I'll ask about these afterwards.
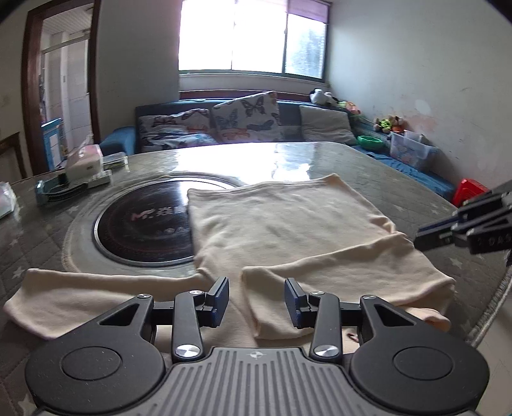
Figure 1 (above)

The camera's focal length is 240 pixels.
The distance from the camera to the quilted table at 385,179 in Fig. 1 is twenty-one inches.
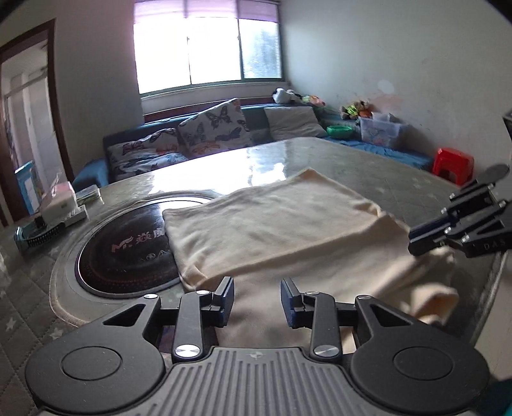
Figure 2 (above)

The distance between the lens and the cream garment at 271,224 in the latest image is twelve inches.
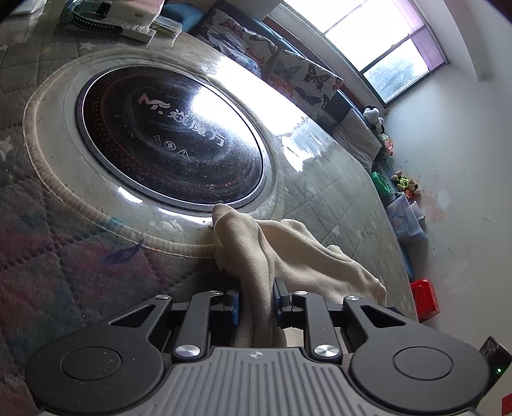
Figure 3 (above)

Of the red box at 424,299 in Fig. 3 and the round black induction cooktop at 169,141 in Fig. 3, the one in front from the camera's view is the round black induction cooktop.
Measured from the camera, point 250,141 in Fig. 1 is seventy-seven inches away.
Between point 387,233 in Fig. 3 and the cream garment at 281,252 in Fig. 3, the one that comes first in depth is the cream garment at 281,252 in Fig. 3.
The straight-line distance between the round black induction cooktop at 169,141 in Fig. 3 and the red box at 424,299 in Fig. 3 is seventy-five inches.
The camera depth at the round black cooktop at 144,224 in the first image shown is twelve inches.
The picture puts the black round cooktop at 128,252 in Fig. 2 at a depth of eleven inches.
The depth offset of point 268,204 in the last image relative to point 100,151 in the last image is four inches.
